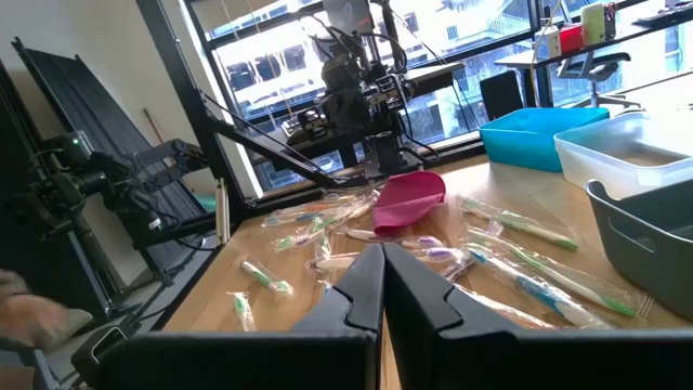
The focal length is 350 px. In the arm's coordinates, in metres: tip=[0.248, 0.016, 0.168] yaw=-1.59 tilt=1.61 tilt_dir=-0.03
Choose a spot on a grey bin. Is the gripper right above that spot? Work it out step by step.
Grey bin: pixel (655, 267)
Going straight down, the gripper lands: below the image
Error right in the image ~ 0.178 m
Error up in the image ~ 0.133 m
Image right, in the arm's axes = (cos(yaw), sin(yaw)) = (cos(-1.59), sin(-1.59)) = (-0.019, -1.000)
Image up, in the arm's axes = (-sin(yaw), cos(yaw)) = (1.000, -0.019)
Move = error right * image right + error up * image up = 0.178 * (-0.019, -1.000) + 0.133 * (1.000, -0.019) = (0.130, -0.181) m
Goal = tip + move = (0.248, 0.016) + (0.130, -0.181) = (0.378, -0.165) m
Length of the move = sqrt(0.130**2 + (-0.181)**2) = 0.223 m
Lined up (within 0.02 m)? 0.223 >= 0.02, so no
